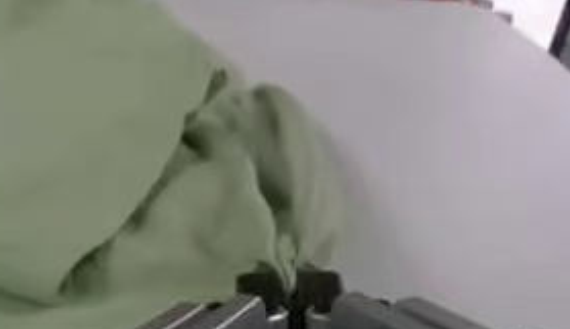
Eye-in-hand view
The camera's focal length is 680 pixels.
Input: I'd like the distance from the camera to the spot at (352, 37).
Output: I'd estimate 20 in.
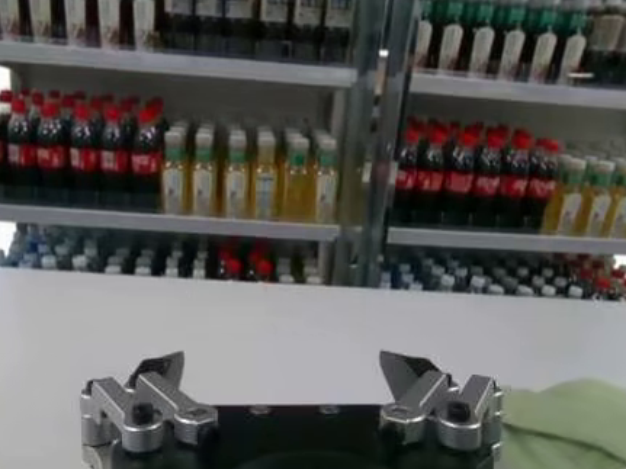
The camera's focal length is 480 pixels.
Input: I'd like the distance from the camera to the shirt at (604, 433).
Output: I'd estimate 14 in.
